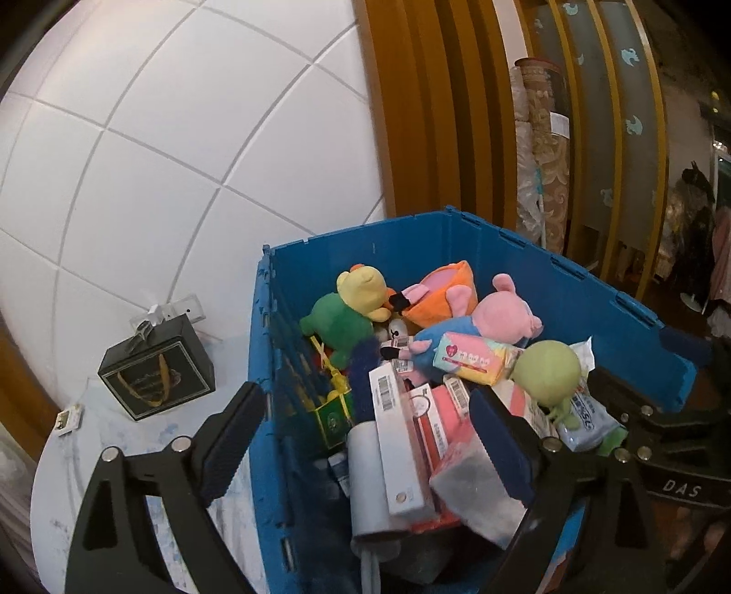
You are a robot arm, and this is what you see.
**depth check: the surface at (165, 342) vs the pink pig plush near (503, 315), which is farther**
surface at (165, 342)

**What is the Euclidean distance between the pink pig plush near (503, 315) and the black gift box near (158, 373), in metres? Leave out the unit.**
0.689

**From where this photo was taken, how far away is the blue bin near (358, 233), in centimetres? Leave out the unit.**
53.9

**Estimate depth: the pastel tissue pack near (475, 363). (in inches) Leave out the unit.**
10.3

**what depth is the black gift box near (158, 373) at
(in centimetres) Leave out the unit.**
50.9

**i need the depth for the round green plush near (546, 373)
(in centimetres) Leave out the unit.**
20.2

